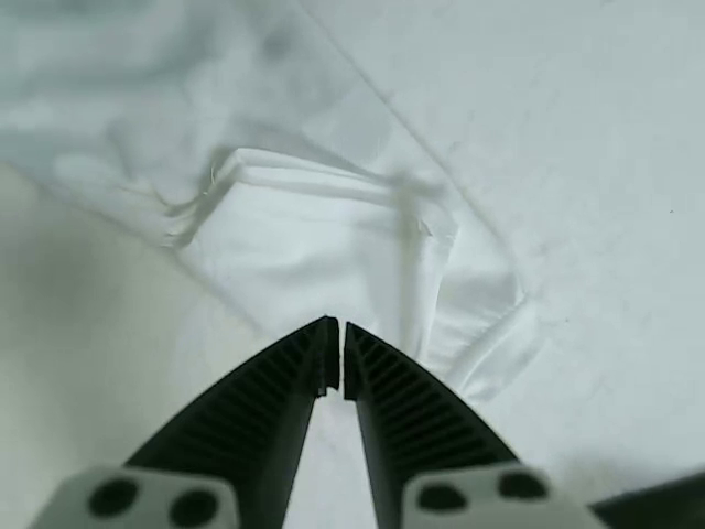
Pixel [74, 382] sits 0.24m from the camera.
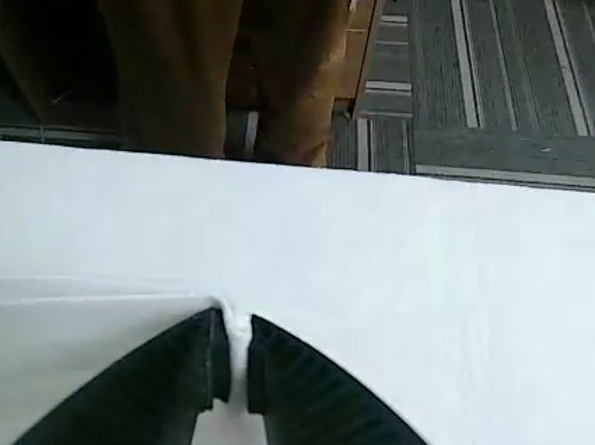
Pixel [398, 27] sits 1.65m from the camera.
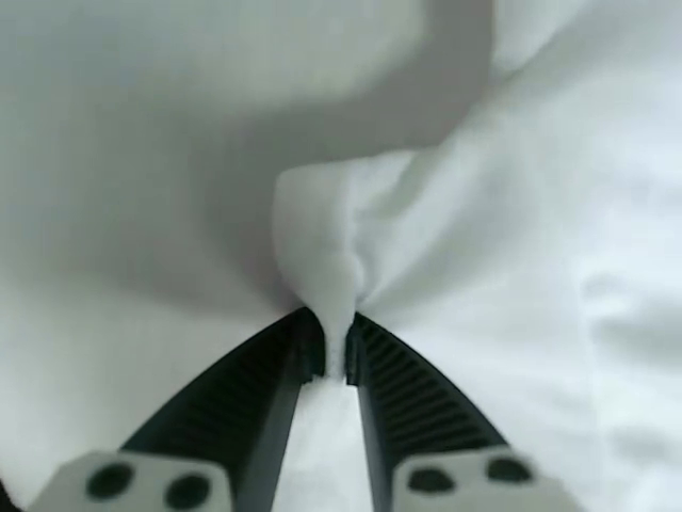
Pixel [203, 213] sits 0.11m from the camera.
